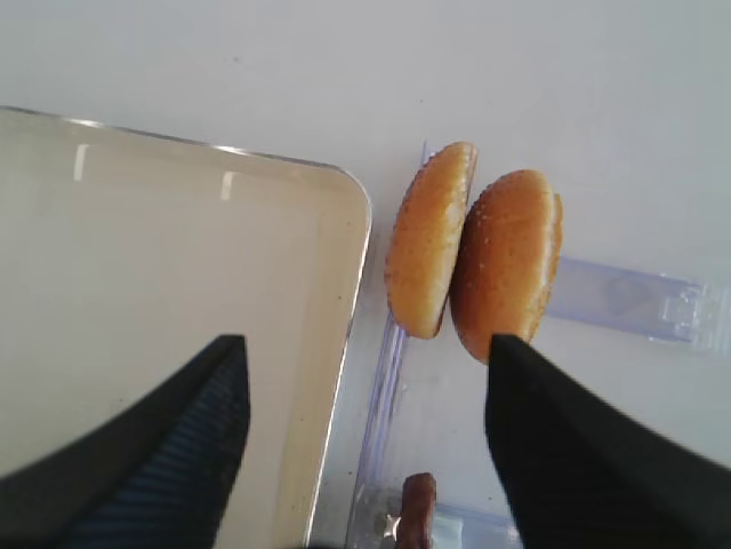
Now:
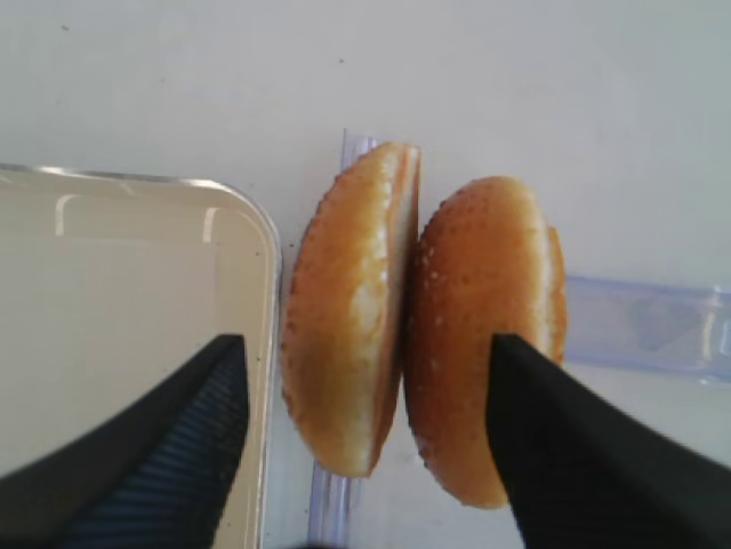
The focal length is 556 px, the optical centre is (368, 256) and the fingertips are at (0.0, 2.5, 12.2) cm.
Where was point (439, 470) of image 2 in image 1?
[468, 342]
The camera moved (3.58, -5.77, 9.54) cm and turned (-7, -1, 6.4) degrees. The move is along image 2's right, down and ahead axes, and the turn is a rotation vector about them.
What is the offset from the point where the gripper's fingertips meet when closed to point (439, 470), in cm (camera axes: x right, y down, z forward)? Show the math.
Match in image 1: (468, 342)
Lens distortion: small
Without the rotation = (468, 342) rotated by (7, 1, -6.4) degrees = (482, 262)
Shift in y = 262 - 470 = -208 px
Pixels from centre = 262 - 256 = 6 px
Depth = (focal length * move down - pixels from centre * move ahead) / shift = (556 * (-5.77) - 6 * 9.54) / (-208) = (-3208.12 - 57.24) / (-208) = -3265.36 / (-208) = 15.7 cm
Right of the camera = (x - centre x) * depth / focal length = (439 - 368) * 15.7 / 556 = 2.0 cm
Down from the camera = (y - centre y) * depth / focal length = (470 - 256) * 15.7 / 556 = 6.0 cm
From the fingertips = (right, down, depth) - fingertips = (2.0, 6.0, 15.7) - (0.0, 2.5, 12.2) = (2.0, 3.5, 3.5) cm
If I closed now, would that point be between the fingertips? no
